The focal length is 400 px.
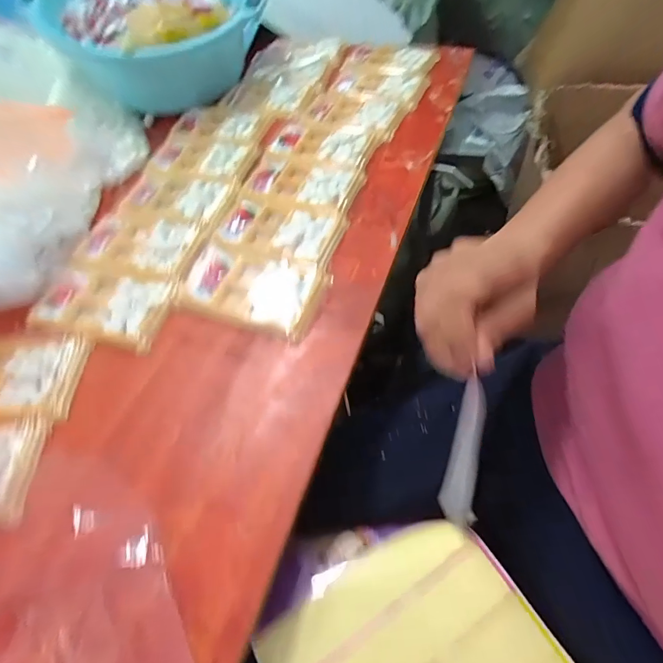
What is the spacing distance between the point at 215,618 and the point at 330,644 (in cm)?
8.4

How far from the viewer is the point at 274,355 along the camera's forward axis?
0.352m

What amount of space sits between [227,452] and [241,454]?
1.1 centimetres

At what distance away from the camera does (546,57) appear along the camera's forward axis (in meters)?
0.877

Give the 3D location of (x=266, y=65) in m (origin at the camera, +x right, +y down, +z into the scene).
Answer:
(-0.102, -0.418, 0.624)

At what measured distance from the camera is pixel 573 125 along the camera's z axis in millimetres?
730

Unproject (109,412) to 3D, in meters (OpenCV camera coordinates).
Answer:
(-0.191, 0.070, 0.348)

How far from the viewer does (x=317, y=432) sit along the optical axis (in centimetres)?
31.3

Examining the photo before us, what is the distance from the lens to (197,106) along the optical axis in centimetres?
60.4

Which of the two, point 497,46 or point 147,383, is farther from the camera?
point 497,46

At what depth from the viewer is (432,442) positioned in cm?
36.6

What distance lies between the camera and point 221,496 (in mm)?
289

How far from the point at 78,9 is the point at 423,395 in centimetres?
71.4

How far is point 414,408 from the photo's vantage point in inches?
15.47

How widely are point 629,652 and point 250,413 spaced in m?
0.308

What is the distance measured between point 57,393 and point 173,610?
207 millimetres

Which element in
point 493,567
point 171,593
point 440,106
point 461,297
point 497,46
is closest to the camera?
point 461,297

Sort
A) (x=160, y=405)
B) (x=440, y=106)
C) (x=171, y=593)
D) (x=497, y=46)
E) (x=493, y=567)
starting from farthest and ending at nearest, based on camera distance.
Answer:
(x=497, y=46), (x=440, y=106), (x=160, y=405), (x=493, y=567), (x=171, y=593)

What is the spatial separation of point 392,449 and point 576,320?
0.628ft

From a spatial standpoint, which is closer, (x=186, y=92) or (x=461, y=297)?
(x=461, y=297)

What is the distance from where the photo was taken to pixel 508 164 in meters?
1.055

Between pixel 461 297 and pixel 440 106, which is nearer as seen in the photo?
pixel 461 297

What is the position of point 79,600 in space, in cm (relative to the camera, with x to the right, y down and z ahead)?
(-15.7, 16.8, 25.3)
